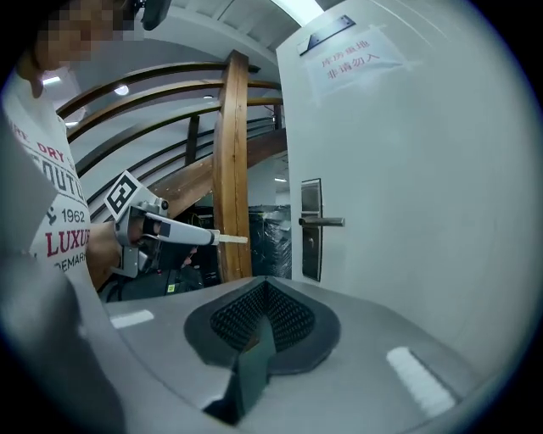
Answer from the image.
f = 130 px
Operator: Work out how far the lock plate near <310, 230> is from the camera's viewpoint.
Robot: The depth is 415 millimetres.
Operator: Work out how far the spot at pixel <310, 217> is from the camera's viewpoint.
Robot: The depth is 406 millimetres.
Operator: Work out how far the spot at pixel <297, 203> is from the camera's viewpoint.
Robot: The depth is 459 millimetres.
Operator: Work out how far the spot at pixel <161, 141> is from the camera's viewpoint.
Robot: The depth is 1421 millimetres.
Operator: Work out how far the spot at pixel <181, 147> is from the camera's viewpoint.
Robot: The depth is 1652 millimetres.
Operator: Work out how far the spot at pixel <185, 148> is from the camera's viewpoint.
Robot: The depth is 1694 millimetres.
